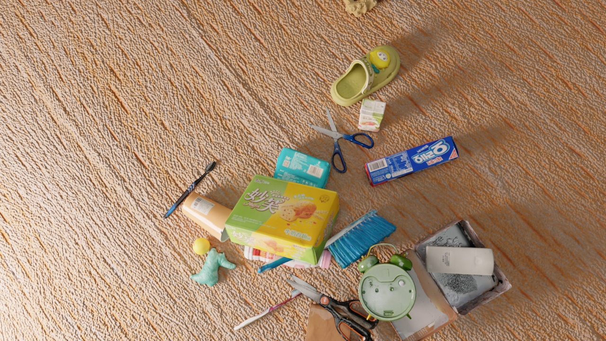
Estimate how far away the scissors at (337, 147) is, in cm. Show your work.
Opposite edges: (325, 106), (365, 147)
Actual size across the line of sight ~ 13.8 cm
Size in the image = sqrt((365 - 325)**2 + (147 - 106)**2) = 57 px
Focal length ~ 430 px
Distance from the camera = focal length * actual size / size in the image = 430 * 13.8 / 57 = 104.1 cm
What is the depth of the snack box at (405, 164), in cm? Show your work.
Opposite edges: (366, 175), (456, 145)
Actual size across the line of sight ~ 21.8 cm
Size in the image = sqrt((456 - 366)**2 + (175 - 145)**2) = 95 px
Distance from the camera = focal length * actual size / size in the image = 430 * 21.8 / 95 = 98.7 cm
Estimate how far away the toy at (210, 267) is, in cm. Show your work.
Opposite edges: (223, 252), (200, 283)
Actual size across the line of sight ~ 9.1 cm
Size in the image = sqrt((223 - 200)**2 + (283 - 252)**2) = 39 px
Distance from the camera = focal length * actual size / size in the image = 430 * 9.1 / 39 = 100.3 cm
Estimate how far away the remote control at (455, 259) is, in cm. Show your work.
Opposite edges: (425, 259), (494, 262)
Actual size across the line of sight ~ 14.3 cm
Size in the image = sqrt((494 - 425)**2 + (262 - 259)**2) = 69 px
Distance from the camera = focal length * actual size / size in the image = 430 * 14.3 / 69 = 89.1 cm
